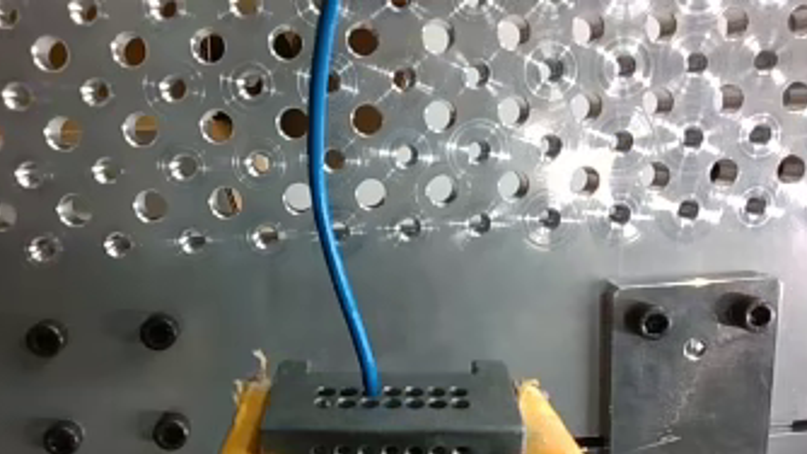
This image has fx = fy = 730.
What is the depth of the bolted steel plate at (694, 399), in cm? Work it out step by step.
True size ≈ 5.1 cm
Opposite edges: (600, 424), (767, 427)
Size in pixels = √((767 − 600)² + (427 − 424)²) = 167 px
Depth = focal length × true size / size in pixels = 730 × 5.1 / 167 = 22.3 cm
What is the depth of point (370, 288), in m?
0.208
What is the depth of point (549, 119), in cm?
20.0
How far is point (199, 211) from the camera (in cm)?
19.9
